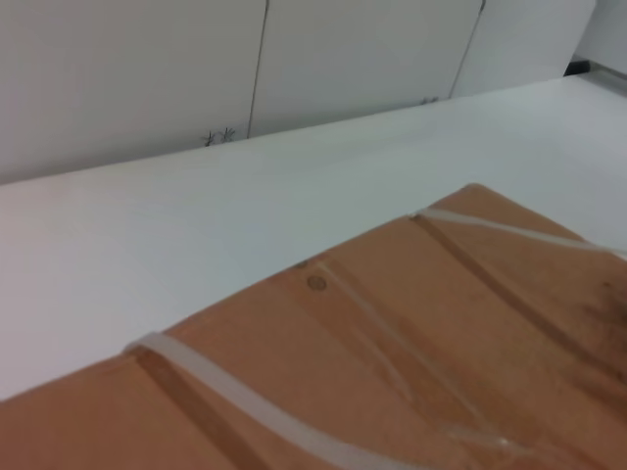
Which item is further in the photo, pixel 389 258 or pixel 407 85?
pixel 407 85

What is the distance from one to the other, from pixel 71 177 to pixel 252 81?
0.244 meters

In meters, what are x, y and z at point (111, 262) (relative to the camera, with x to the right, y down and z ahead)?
(-0.165, 0.021, 0.505)

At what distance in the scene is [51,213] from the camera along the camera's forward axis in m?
0.548

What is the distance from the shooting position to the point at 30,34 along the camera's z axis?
538mm

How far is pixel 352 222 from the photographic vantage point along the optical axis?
625mm

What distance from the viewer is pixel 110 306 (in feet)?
1.513

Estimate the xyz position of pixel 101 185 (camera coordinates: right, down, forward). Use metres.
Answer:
(-0.207, -0.053, 0.604)

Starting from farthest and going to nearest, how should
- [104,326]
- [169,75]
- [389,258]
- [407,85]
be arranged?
[407,85] → [169,75] → [389,258] → [104,326]

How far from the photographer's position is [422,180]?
0.733 metres

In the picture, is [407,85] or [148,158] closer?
[148,158]

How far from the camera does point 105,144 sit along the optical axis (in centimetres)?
64.4

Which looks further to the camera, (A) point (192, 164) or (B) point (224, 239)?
(A) point (192, 164)

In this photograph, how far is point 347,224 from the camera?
619 millimetres

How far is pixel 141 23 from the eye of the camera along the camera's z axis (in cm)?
59.8

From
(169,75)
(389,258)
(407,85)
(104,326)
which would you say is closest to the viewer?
(104,326)

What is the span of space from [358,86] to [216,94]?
0.755 feet

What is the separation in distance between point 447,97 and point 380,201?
1.292 ft

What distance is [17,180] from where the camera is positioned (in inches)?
23.58

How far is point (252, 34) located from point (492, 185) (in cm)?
34.5

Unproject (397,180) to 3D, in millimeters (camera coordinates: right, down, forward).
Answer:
(109, -69, 721)

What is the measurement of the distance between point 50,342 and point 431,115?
67.5 centimetres

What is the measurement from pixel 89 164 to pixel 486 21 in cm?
64.1
